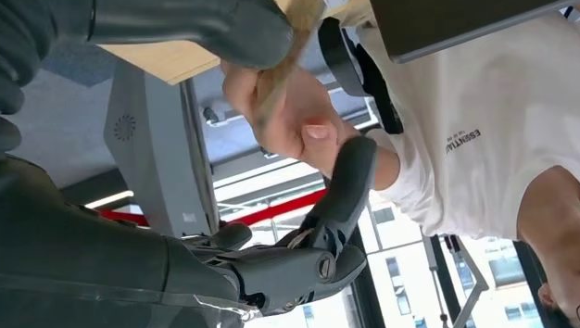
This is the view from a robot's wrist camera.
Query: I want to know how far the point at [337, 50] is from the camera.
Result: The camera is 76.9 cm from the point at [337, 50].
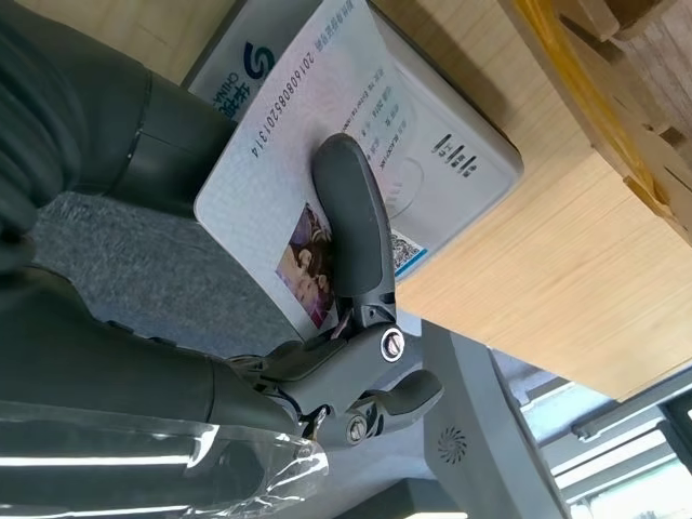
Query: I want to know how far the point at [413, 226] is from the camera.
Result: The camera is 19.9 cm from the point at [413, 226].
